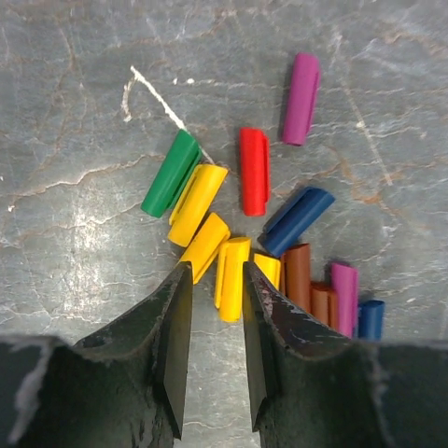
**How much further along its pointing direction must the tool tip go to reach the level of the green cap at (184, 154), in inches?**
About 2.0 in.

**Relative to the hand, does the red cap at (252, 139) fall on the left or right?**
Right.

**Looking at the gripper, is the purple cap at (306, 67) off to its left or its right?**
Right.

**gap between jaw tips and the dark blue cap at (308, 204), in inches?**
About 2.3 in.

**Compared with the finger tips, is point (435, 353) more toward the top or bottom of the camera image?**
Bottom.

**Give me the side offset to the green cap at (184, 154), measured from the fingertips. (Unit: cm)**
1.5 cm left.

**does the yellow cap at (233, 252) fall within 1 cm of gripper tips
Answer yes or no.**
No.

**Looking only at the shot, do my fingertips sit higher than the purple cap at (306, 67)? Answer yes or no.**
No.

